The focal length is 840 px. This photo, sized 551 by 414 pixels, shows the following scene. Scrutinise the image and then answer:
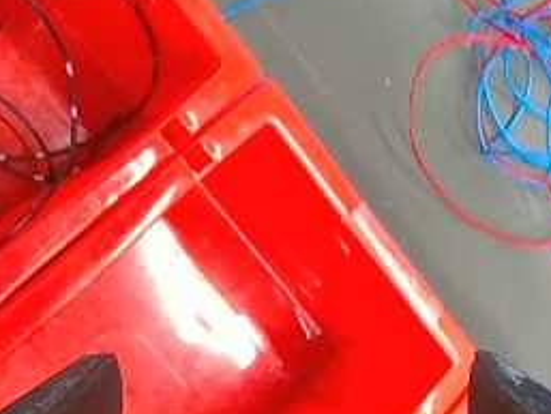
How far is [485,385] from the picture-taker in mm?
133

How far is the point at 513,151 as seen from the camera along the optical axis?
0.388 m

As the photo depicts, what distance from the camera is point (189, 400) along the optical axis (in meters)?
0.313

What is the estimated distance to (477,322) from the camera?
0.373 m

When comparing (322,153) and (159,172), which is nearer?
(159,172)

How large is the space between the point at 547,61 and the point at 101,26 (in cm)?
22.5

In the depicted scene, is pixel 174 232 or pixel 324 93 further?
pixel 324 93

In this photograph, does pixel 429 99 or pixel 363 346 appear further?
pixel 429 99

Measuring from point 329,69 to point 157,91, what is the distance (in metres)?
0.097

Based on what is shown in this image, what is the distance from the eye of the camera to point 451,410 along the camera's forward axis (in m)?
0.269

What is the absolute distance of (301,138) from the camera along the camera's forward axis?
0.255m

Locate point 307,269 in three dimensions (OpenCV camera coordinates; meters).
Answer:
(0.012, 0.023, 0.305)

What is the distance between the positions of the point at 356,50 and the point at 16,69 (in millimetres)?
141

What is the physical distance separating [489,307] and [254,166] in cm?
15.6

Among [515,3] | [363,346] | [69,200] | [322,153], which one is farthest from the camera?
[515,3]

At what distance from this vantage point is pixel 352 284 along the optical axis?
0.284 meters

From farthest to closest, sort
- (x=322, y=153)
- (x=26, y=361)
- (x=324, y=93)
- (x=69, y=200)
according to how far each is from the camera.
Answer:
1. (x=324, y=93)
2. (x=26, y=361)
3. (x=322, y=153)
4. (x=69, y=200)

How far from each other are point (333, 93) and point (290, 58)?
0.91 inches

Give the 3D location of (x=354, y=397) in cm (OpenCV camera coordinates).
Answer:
(2.9, 6.9, 30.0)

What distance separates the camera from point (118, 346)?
304 millimetres

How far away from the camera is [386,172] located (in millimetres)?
360

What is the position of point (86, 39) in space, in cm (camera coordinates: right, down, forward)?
(-6.6, -5.8, 29.8)

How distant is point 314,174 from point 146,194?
0.053m
